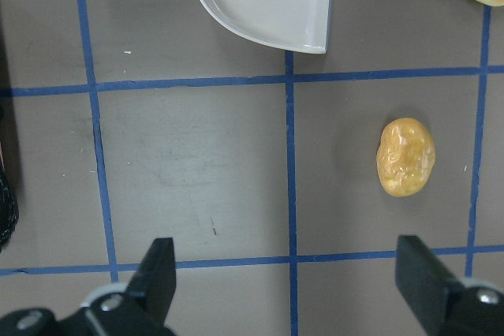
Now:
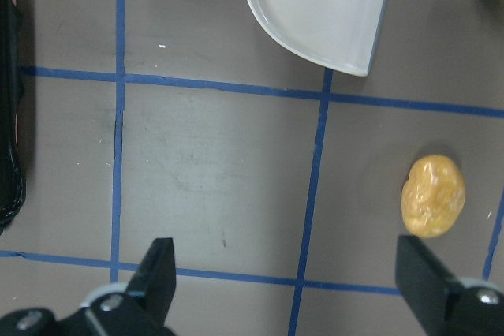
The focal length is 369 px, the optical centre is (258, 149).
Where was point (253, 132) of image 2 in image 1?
[226, 121]
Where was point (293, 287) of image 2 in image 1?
[287, 264]
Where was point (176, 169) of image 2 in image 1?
[158, 168]
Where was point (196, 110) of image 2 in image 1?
[169, 108]
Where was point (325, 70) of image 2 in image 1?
[285, 53]
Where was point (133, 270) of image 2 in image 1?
[132, 271]
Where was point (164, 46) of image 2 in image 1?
[129, 52]
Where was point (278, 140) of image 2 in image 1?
[251, 126]
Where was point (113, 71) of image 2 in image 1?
[85, 82]
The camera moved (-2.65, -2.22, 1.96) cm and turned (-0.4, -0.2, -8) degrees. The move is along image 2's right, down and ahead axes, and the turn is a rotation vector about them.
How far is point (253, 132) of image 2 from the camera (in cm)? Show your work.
Match in image 1: (226, 121)
Lens distortion: small
With the camera's turn undone = (226, 121) rotated by (0.4, 0.2, 8) degrees = (232, 114)
Disparity in x = 232 - 253 = -21 px
Pixels from centre = 232 - 258 = -26 px
Depth = (focal length · move right - pixels from centre · move ahead) / disparity = (369 · (-2.65) - (-26) · 1.96) / (-21) = (-977.85 - (-50.96)) / (-21) = -926.89 / (-21) = 44.1 cm
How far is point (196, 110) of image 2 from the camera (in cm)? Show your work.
Match in image 1: (169, 108)
Lens distortion: small
With the camera's turn undone = (169, 108) rotated by (0.4, 0.2, 8) degrees = (177, 94)
Disparity in x = 177 - 196 = -19 px
Pixels from centre = 177 - 258 = -81 px
Depth = (focal length · move right - pixels from centre · move ahead) / disparity = (369 · (-2.65) - (-81) · 1.96) / (-19) = (-977.85 - (-158.76)) / (-19) = -819.09 / (-19) = 43.1 cm
